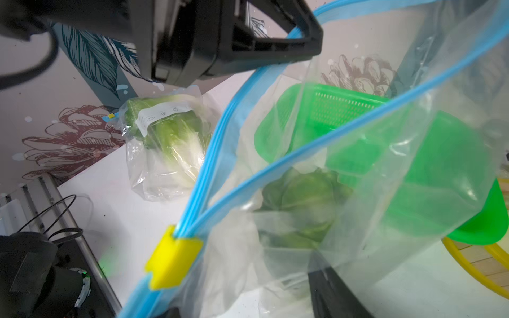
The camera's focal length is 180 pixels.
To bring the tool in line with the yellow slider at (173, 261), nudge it left.
